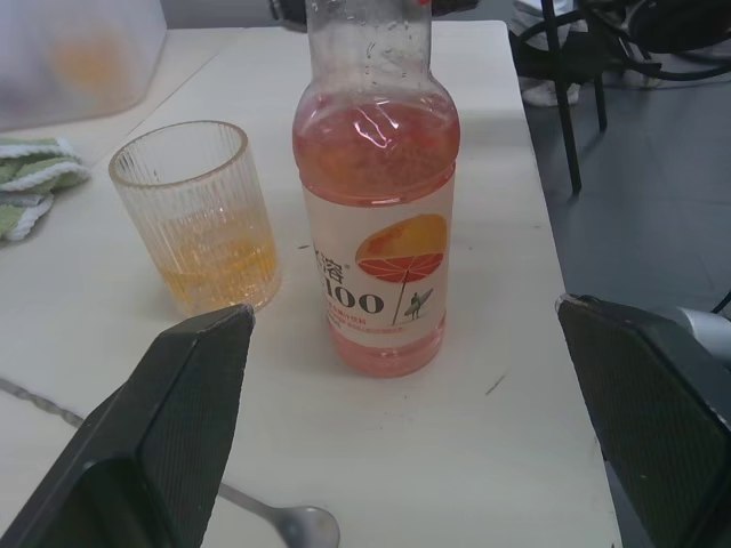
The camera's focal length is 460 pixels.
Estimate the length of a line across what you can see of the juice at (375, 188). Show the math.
True size ~ 5.7 cm
Edge pixels: (303, 188), (454, 188)
Size in the image = 454 - 303 = 151 px
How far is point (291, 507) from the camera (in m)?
0.185
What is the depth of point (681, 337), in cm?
7.0
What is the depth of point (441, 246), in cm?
18.6
